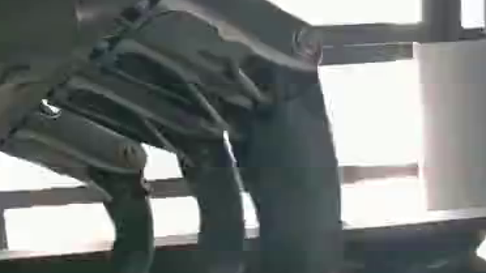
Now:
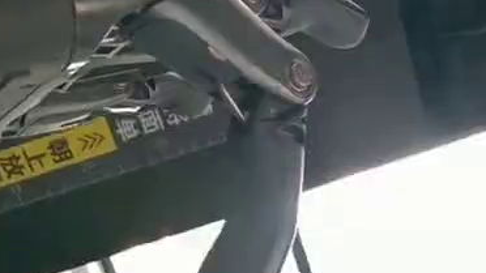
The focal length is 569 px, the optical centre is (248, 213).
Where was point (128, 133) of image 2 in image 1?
out of view
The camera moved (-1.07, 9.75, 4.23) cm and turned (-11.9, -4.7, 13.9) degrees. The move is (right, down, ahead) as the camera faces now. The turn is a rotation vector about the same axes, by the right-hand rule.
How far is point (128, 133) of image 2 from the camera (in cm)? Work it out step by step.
In image 1: out of view, so can't triangulate
Depth ~ 31.5 cm
